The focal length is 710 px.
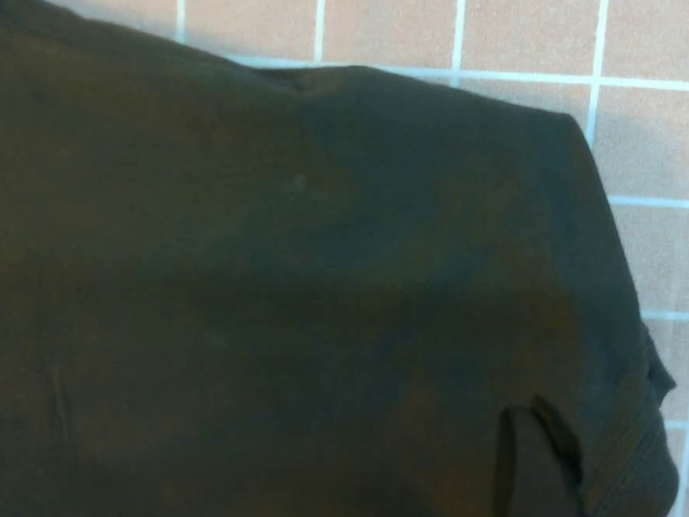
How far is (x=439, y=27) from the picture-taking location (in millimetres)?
248

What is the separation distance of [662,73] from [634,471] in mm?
140

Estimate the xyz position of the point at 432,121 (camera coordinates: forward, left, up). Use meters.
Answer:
(0.248, -0.031, 0.048)

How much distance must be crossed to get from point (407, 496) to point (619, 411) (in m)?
0.081

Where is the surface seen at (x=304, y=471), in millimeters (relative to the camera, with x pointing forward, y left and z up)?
(250, 14, -75)

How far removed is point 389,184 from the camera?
0.813 ft

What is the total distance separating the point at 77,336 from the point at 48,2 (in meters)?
0.116

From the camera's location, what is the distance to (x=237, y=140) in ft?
0.817

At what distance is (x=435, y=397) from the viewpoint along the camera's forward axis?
0.815ft

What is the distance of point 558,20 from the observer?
0.804 feet

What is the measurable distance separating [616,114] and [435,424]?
12.6cm

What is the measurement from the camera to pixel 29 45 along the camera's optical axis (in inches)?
9.97

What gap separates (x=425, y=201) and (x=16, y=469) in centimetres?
17.2

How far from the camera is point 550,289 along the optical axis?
0.244m

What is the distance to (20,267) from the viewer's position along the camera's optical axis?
0.253 metres

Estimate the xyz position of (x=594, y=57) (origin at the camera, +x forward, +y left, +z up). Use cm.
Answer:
(24.5, -8.7, 7.0)

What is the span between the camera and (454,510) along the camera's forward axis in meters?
0.249

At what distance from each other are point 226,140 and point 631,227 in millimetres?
146
